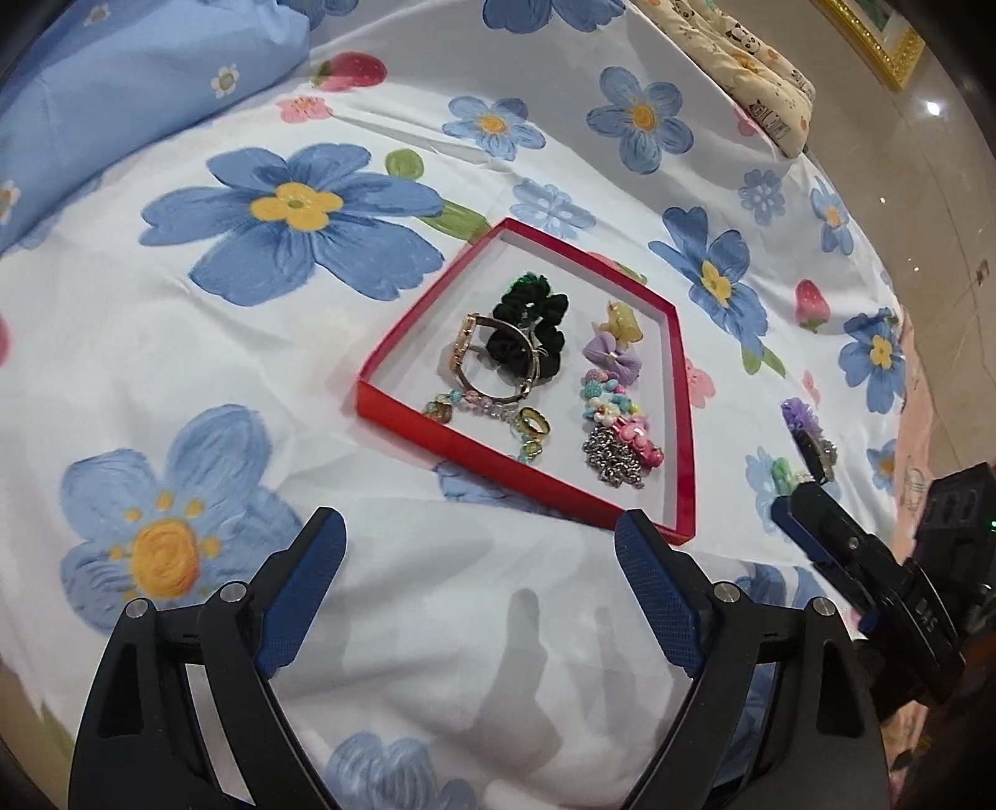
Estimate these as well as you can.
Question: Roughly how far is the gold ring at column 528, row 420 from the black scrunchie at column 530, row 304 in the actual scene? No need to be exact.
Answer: 4 inches

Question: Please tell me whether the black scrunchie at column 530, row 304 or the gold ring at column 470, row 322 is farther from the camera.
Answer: the black scrunchie

